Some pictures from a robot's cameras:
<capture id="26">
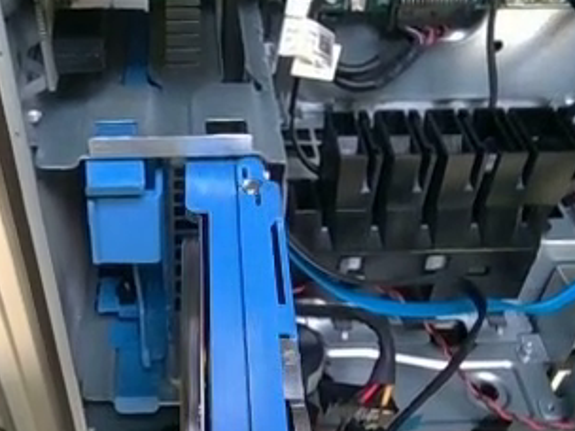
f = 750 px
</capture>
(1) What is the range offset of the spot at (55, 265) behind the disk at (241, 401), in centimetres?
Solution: 6.7 centimetres
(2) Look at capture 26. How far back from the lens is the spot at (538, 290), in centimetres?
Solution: 34.5 centimetres
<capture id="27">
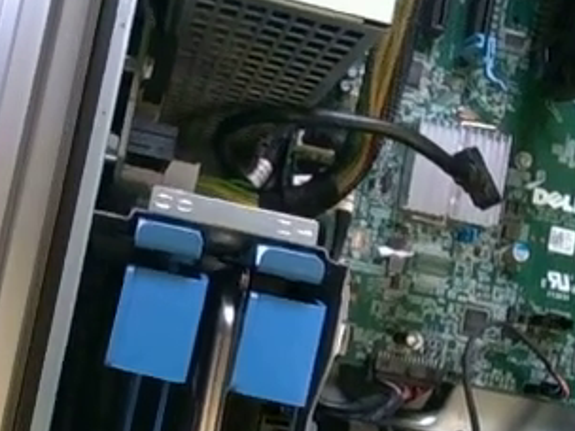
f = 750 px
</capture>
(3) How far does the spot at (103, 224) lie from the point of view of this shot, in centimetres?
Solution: 18.4 centimetres
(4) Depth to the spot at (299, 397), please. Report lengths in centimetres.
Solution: 19.0 centimetres
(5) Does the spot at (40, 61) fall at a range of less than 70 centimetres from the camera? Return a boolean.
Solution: true
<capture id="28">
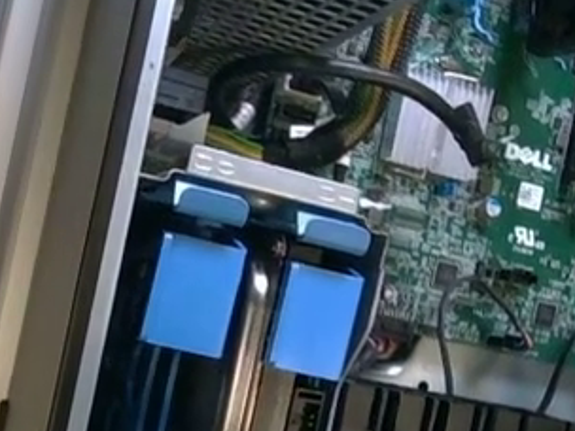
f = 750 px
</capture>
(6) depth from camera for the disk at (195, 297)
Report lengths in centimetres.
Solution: 17.2 centimetres
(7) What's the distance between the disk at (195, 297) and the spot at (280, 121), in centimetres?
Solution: 16.0 centimetres
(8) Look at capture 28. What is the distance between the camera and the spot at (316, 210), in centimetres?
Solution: 18.5 centimetres
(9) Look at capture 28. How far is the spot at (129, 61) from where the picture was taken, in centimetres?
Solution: 15.7 centimetres
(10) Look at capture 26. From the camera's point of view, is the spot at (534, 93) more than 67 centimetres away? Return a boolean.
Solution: false
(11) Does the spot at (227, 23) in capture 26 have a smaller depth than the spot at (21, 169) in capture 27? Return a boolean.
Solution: true
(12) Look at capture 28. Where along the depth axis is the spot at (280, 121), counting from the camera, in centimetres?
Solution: 32.1 centimetres
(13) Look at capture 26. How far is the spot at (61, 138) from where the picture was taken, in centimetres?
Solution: 20.9 centimetres
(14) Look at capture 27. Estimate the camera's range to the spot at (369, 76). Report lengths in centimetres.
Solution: 27.3 centimetres
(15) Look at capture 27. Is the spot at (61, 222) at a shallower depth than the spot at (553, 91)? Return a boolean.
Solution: true
